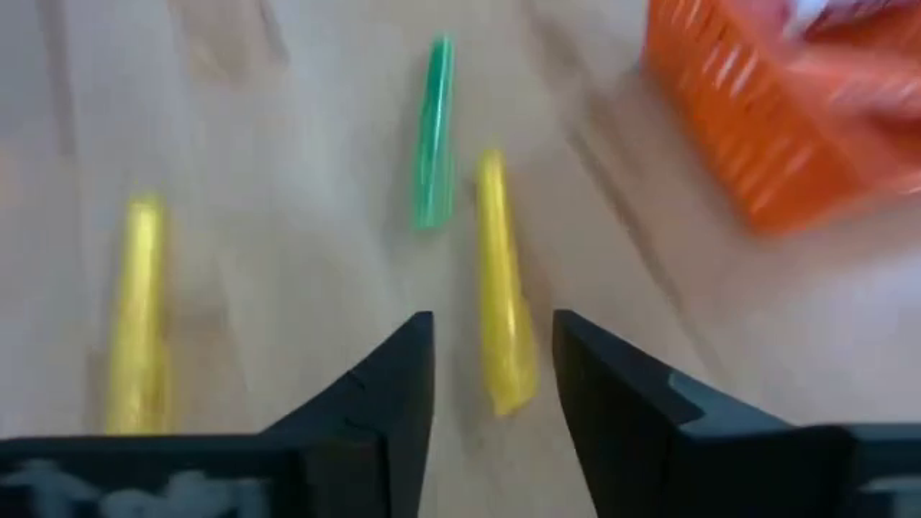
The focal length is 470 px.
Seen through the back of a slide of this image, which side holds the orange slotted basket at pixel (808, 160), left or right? left
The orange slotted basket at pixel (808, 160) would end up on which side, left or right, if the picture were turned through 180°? left
